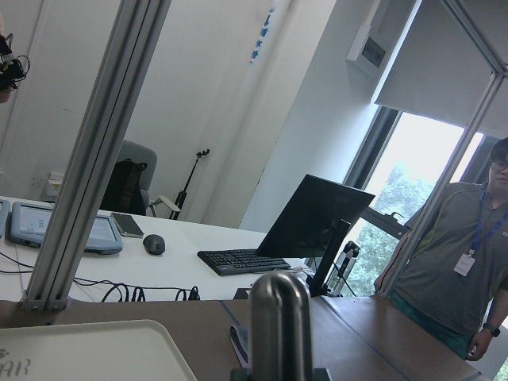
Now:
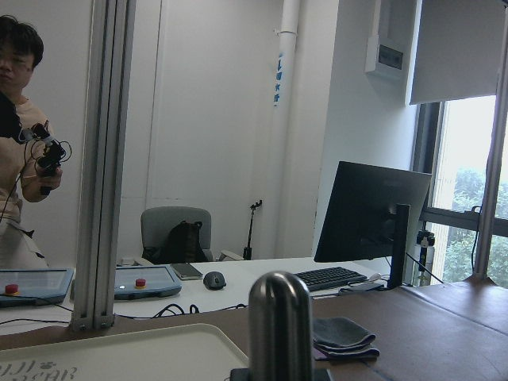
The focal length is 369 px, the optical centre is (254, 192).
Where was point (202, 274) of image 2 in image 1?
[143, 233]
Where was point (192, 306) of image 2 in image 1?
[137, 288]
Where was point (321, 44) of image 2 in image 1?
[315, 17]
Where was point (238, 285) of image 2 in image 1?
[177, 252]
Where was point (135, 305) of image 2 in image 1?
hidden
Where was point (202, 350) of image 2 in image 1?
[149, 352]
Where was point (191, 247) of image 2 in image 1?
[131, 186]
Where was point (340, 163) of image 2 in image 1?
[307, 175]
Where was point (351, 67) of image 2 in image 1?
[335, 50]
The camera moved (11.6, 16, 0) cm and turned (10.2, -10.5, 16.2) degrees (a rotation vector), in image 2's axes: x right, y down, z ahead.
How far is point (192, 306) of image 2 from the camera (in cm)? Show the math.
Same point in image 1: (137, 288)
Lens distortion: small
Corrected for the turn = (137, 288) rotated by (-10.2, 10.5, -16.2) degrees = (243, 378)
Parallax in y = 378 - 306 = 72 px
Pixels from centre = 378 - 192 = 186 px
Depth = (focal length * move down - pixels from centre * move ahead) / parallax = (369 * 16 - 186 * 0) / 72 = (5904 - 0) / 72 = 5904 / 72 = 82.0 cm
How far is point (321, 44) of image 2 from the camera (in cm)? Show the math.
Same point in image 1: (315, 17)
Lens distortion: small
Corrected for the turn = (315, 17) rotated by (-10.2, 10.5, -16.2) degrees = (338, 68)
Parallax in y = 68 - 44 = 24 px
Pixels from centre = 68 - 192 = -124 px
Depth = (focal length * move down - pixels from centre * move ahead) / parallax = (369 * 16 - (-124) * 0) / 24 = (5904 - 0) / 24 = 5904 / 24 = 246.0 cm
